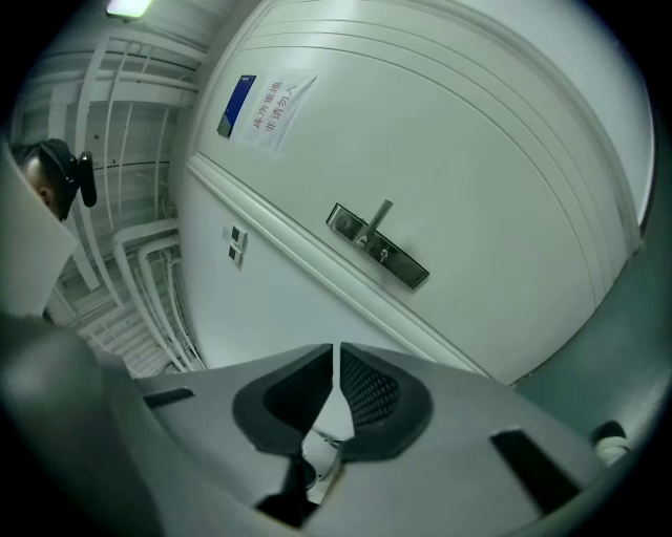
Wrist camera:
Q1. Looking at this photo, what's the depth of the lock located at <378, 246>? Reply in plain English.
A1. The lock located at <378, 246> appears at a camera distance of 43.0 cm.

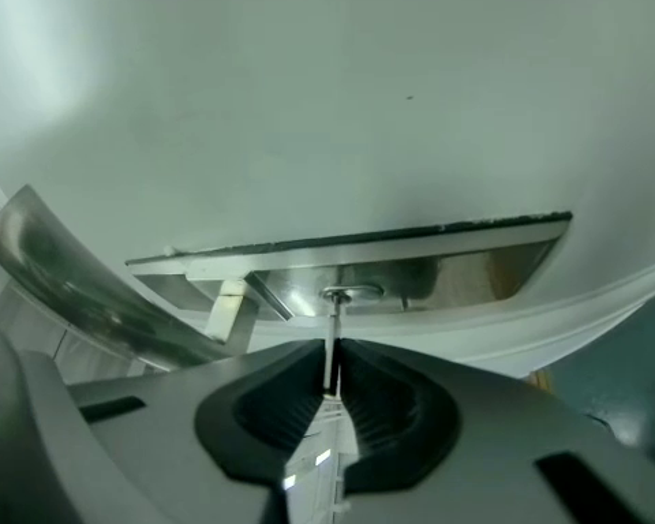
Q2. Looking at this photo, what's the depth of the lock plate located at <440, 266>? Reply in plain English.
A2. The lock plate located at <440, 266> appears at a camera distance of 9.3 cm.

